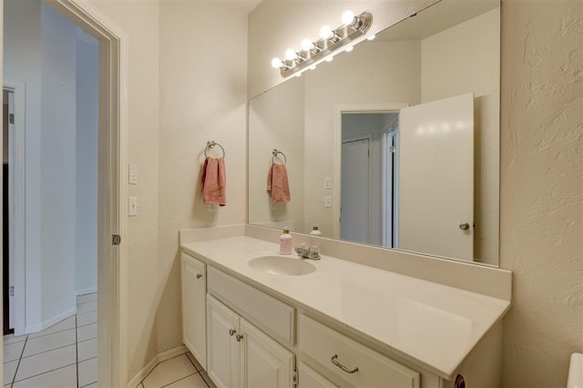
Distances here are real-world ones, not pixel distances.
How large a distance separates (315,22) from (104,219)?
1694 millimetres

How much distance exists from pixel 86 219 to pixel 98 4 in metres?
2.35

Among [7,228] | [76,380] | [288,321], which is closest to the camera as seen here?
[288,321]

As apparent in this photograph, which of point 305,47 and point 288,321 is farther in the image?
point 305,47

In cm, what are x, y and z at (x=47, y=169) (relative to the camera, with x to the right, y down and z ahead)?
(-207, -20, 219)

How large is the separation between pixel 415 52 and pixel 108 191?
172 centimetres

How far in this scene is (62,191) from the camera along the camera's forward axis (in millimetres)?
2322

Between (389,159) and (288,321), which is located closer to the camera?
(288,321)

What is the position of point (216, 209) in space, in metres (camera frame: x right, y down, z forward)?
(-0.58, 0.12, 2.00)

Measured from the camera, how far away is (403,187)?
1243mm

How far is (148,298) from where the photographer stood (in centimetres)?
166

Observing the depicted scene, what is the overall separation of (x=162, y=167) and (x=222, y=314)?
1028 mm

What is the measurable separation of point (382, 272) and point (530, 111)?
81 centimetres

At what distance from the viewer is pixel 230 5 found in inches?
79.7

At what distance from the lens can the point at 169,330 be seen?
1782 millimetres

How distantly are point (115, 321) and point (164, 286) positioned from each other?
0.34 metres

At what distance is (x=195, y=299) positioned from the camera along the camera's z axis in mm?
1618

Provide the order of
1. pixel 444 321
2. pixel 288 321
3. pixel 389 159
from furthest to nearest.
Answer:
1. pixel 389 159
2. pixel 288 321
3. pixel 444 321

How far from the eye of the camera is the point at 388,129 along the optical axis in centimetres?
130

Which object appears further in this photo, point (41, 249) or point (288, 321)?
point (41, 249)

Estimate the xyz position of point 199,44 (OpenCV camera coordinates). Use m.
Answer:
(-0.67, -1.09, 1.89)

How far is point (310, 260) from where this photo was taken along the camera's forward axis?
56.6 inches

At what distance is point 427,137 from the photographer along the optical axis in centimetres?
115
